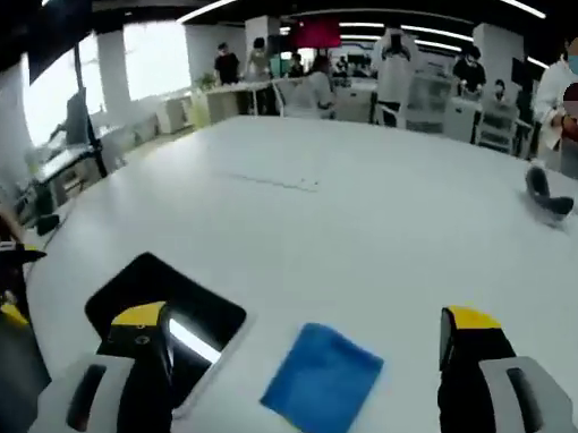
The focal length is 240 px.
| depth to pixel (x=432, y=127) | 1686 millimetres |
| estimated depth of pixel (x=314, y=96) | 1973 millimetres |
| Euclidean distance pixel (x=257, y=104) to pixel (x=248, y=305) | 4084 millimetres |
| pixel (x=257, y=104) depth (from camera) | 3786 millimetres |
